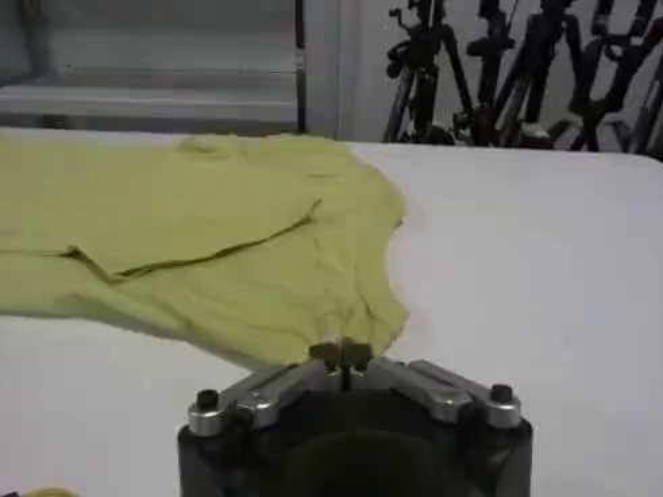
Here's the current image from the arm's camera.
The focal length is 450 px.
the point at (103, 107) depth value: 1043 mm
camera-to-T-shirt seen at (164, 230) distance: 350 mm
distance between the point at (465, 123) and the point at (401, 97): 164 mm
